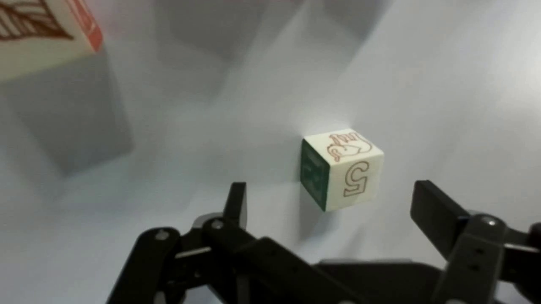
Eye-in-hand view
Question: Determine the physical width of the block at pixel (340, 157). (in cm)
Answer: 4.5 centimetres

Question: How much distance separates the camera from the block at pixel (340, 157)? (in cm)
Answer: 14.8 centimetres

